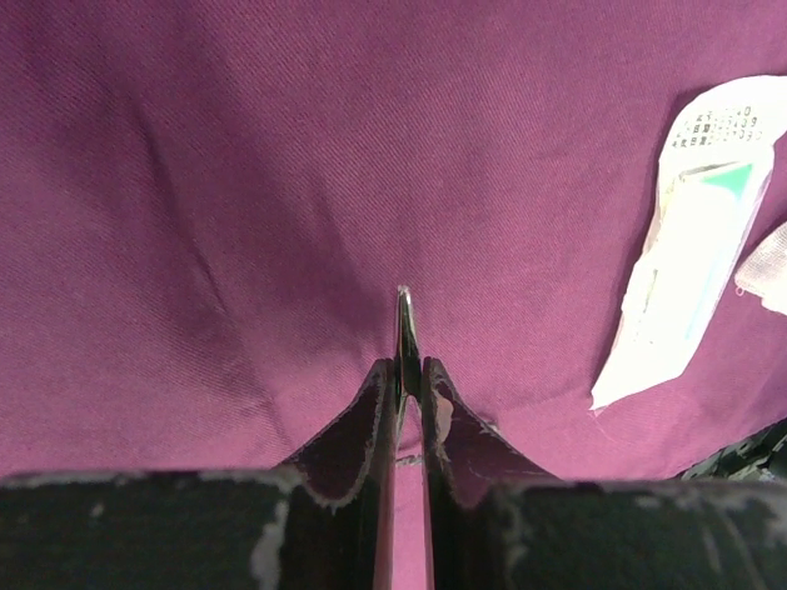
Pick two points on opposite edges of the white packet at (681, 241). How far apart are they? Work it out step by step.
Physical span ~ 13.1 cm
Endpoints: (605, 405), (759, 76)
Span in pixels = sqrt((759 - 605)**2 + (405 - 76)**2) = 363 px
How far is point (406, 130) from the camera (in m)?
0.118
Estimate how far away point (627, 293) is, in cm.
18.6
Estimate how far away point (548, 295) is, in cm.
17.4
